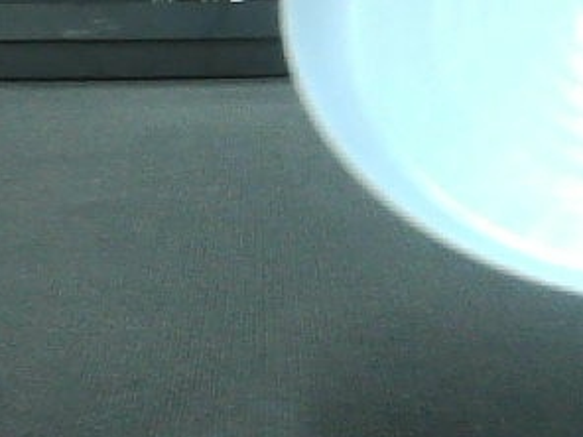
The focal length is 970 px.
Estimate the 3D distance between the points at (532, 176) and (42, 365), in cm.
25.2
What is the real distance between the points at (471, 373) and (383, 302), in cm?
8.7
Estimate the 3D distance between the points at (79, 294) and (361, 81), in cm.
26.4
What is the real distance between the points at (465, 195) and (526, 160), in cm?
1.8
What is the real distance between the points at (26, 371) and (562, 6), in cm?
26.3
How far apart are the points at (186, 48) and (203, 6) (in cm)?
4.7
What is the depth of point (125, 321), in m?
0.471
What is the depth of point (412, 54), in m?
0.278
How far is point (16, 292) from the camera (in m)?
0.508
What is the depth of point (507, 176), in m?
0.250
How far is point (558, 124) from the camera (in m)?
0.253
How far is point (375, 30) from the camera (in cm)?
28.7
